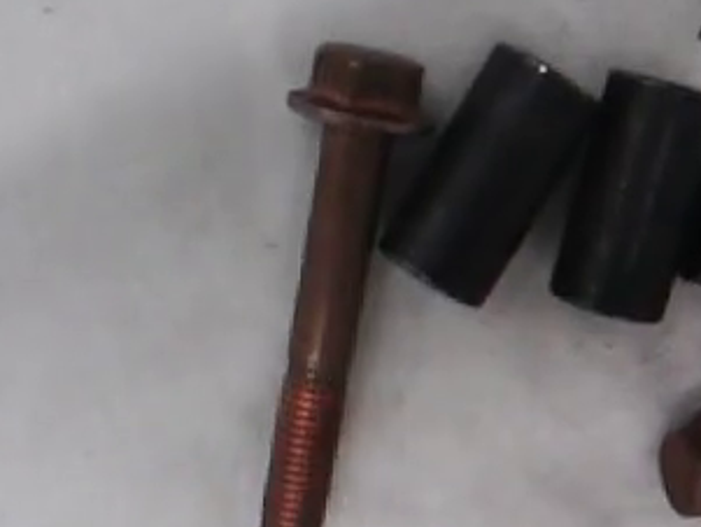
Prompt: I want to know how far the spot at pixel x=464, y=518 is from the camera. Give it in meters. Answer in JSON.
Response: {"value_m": 0.185}

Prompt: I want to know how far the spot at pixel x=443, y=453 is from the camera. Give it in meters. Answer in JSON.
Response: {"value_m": 0.182}

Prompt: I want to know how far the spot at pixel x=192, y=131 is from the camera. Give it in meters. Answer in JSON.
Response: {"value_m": 0.169}

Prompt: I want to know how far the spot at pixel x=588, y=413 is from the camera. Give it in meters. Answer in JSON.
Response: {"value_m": 0.183}

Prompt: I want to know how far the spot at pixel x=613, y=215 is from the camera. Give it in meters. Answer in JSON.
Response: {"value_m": 0.159}

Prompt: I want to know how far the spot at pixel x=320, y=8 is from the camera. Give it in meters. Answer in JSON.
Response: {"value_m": 0.167}

